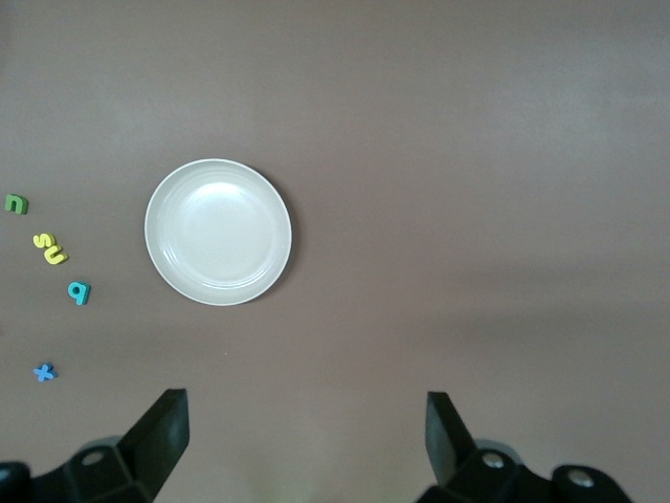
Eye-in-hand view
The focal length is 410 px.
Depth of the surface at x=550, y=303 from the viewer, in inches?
About 22.4 inches from the camera.
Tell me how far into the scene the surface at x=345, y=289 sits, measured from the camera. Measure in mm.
Looks like 575 millimeters.
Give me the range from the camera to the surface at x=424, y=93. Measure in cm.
Depth: 52.3 centimeters.
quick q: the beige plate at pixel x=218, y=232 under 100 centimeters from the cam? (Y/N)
Y
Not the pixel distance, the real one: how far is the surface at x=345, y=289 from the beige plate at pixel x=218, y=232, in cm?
That's roughly 19.5 centimeters.
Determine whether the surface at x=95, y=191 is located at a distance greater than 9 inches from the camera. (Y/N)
Y
